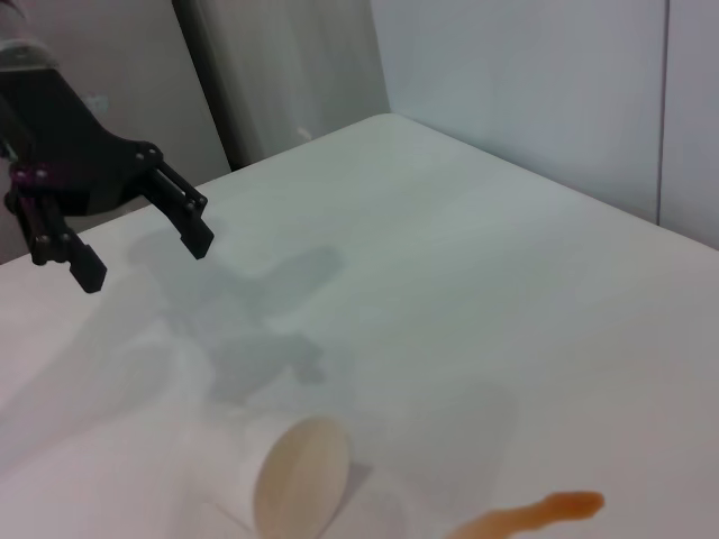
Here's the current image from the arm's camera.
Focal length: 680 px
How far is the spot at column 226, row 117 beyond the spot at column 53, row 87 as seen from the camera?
~126.1 cm

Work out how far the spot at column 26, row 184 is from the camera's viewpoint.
~35.7 cm

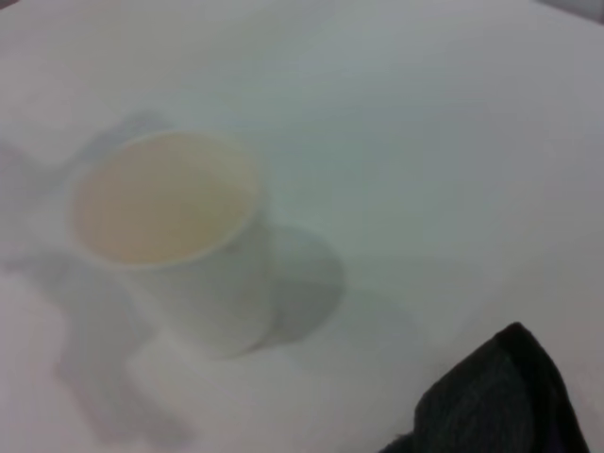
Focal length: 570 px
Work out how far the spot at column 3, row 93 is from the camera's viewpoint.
~44.1 cm

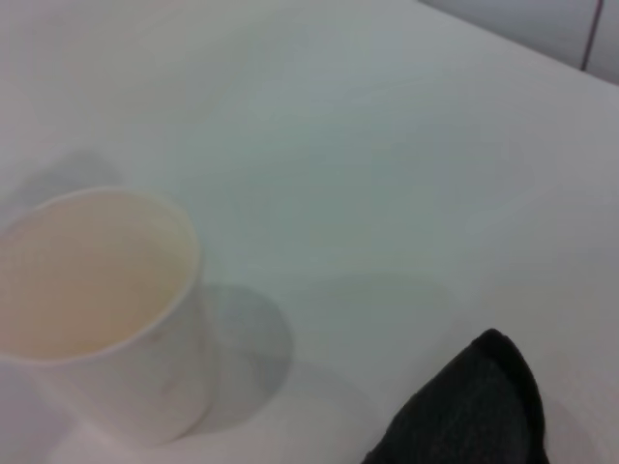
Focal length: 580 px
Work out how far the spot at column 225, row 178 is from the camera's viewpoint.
~34.4 cm

